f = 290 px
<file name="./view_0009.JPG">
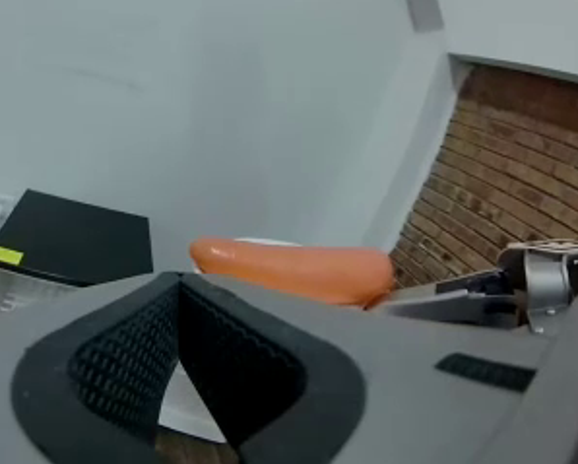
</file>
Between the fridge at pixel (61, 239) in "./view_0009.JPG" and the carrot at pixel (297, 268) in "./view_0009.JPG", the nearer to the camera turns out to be the carrot.
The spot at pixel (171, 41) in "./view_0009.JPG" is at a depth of 64.8 centimetres.
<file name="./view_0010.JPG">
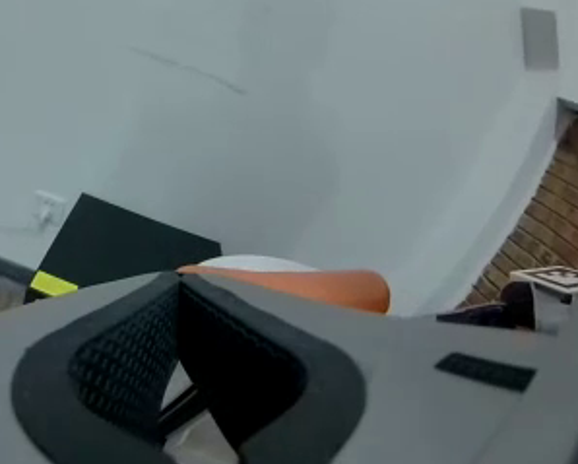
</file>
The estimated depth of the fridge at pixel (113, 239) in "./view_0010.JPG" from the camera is 59.8 centimetres.
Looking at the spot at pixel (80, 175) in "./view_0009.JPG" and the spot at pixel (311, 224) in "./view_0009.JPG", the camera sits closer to the spot at pixel (80, 175) in "./view_0009.JPG".
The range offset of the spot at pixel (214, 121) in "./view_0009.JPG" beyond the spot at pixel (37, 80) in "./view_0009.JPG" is 34.1 centimetres.
